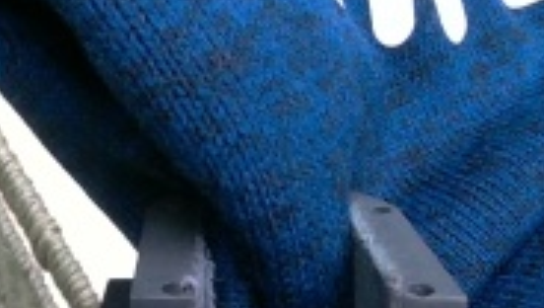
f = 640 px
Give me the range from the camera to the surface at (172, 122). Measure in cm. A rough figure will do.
8 cm
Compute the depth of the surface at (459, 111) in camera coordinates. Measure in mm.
135 mm
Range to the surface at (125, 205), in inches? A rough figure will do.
4 in
